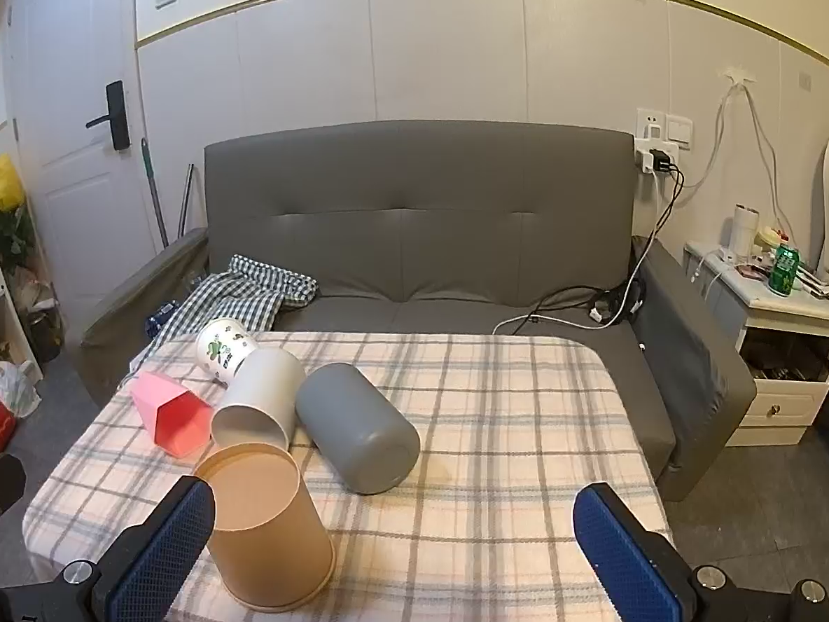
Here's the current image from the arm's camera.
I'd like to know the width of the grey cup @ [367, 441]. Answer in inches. Just about 2.6 in.
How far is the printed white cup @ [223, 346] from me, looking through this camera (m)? Depth: 0.430 m.
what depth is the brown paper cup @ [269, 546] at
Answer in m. That's 0.220 m.
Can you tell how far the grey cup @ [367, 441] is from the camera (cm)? 30.5 cm or so.
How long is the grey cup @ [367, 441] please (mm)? I'd guess 115 mm.
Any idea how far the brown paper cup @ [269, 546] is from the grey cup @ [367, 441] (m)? They're about 0.109 m apart.
